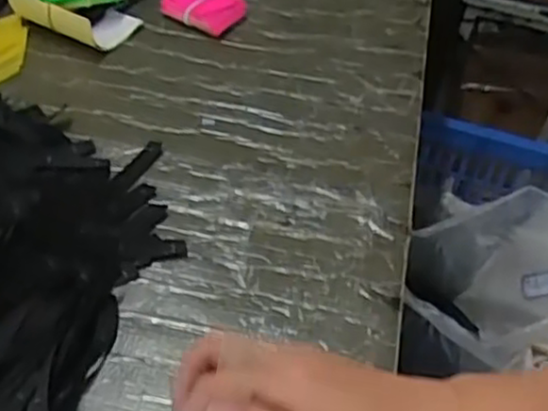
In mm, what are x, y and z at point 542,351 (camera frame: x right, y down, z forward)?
(223, 122, 596)

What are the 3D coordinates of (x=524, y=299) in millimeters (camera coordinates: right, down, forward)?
(250, 95, 719)

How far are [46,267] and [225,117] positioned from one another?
0.206 m

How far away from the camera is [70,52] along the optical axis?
620 mm

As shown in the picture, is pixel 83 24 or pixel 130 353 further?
pixel 83 24

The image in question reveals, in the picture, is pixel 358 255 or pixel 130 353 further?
pixel 358 255

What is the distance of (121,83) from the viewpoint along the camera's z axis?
600mm

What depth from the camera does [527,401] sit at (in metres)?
0.333

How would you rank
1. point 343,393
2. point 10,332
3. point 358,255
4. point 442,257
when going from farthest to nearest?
point 442,257, point 358,255, point 10,332, point 343,393

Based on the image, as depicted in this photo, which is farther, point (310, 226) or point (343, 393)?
point (310, 226)

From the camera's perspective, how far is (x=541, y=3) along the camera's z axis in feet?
3.773

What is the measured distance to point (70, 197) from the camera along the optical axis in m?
0.489

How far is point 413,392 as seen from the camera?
323 millimetres

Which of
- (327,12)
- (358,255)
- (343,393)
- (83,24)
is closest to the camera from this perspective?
(343,393)

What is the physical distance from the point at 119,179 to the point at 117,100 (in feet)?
0.303

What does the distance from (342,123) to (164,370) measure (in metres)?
0.262

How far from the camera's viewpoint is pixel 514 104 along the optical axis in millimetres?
1294

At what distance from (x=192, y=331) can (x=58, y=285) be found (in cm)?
8.7

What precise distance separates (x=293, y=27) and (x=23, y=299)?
37.8 centimetres

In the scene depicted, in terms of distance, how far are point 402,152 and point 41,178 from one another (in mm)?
272

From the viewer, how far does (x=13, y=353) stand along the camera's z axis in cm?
39.6

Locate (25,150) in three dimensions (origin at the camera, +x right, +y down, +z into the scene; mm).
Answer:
(-185, -41, 525)

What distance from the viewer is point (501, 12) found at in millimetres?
1164
